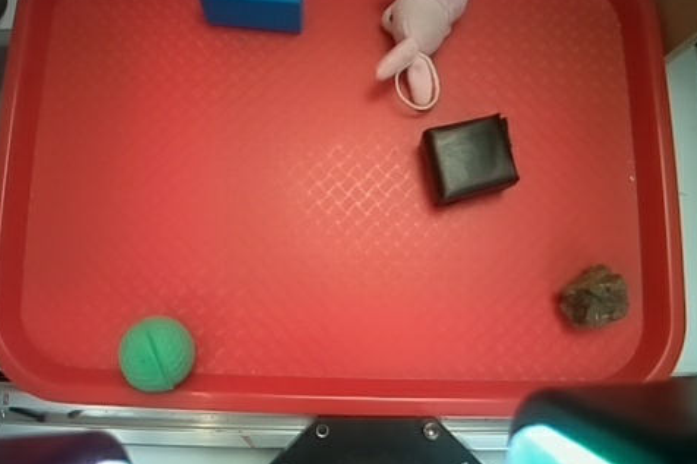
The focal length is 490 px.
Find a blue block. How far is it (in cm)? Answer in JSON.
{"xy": [252, 2], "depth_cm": 27.8}
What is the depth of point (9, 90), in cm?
27.9
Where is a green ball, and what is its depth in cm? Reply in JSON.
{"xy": [157, 350], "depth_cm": 24.9}
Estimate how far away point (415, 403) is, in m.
0.264
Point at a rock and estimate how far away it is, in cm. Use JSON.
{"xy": [593, 296], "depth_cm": 26.8}
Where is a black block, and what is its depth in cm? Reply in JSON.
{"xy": [472, 158], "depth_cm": 27.5}
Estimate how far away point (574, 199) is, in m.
0.296
